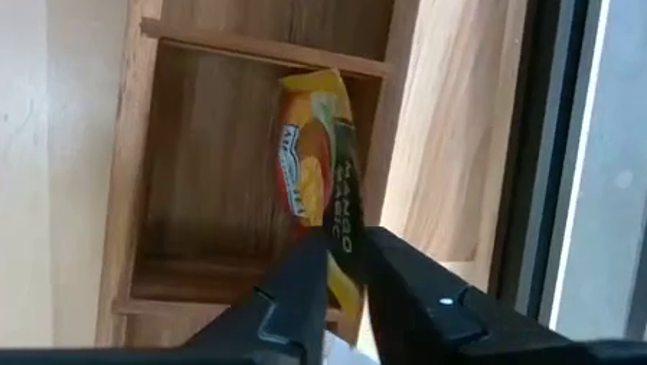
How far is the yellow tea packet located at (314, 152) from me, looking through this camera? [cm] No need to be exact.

13 centimeters

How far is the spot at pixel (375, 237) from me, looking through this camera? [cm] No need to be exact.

10 centimeters

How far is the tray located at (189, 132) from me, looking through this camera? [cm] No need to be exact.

17 centimeters

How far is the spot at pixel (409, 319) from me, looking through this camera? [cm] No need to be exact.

8 centimeters

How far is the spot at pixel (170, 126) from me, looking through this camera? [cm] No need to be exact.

17 centimeters

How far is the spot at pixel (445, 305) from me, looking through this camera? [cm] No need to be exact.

7 centimeters

